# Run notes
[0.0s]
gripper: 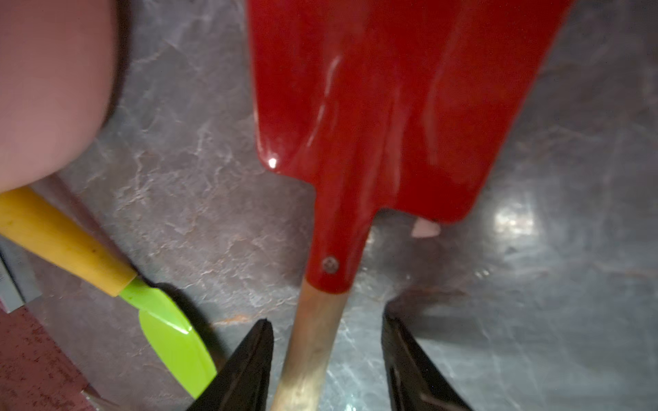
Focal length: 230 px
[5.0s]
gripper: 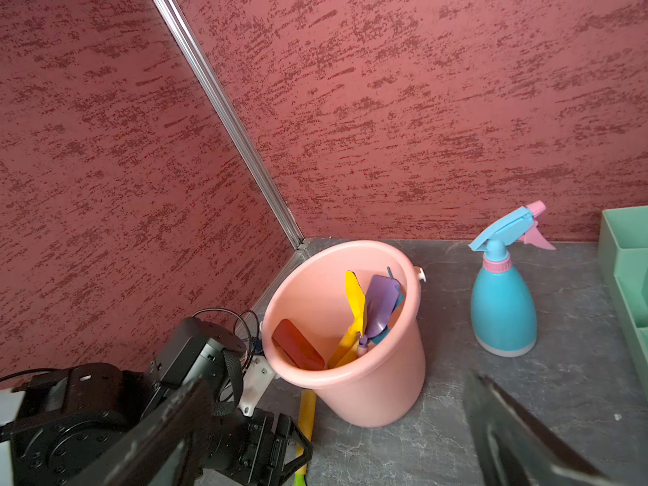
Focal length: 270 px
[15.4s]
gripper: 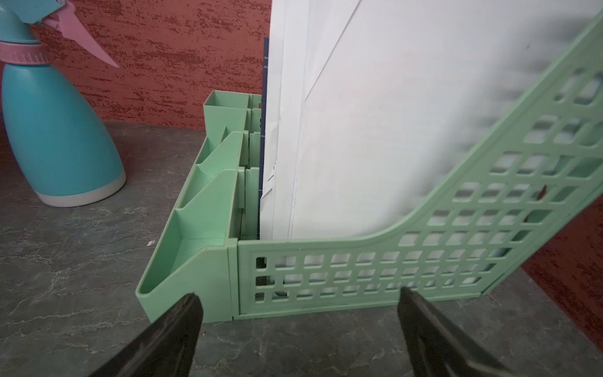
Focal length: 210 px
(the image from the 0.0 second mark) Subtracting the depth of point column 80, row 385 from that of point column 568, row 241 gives -350 mm.
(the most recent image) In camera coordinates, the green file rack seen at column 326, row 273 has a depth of 167 mm.
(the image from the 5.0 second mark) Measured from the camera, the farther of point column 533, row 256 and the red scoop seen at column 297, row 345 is point column 533, row 256.
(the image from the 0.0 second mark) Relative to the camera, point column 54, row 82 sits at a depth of 70 mm.
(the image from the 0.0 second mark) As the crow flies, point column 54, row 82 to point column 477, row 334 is 161 mm.
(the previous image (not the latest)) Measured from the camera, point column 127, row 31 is 573 mm away.
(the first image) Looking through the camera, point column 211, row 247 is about 120 mm away.
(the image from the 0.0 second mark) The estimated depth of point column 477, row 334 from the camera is 85 mm.
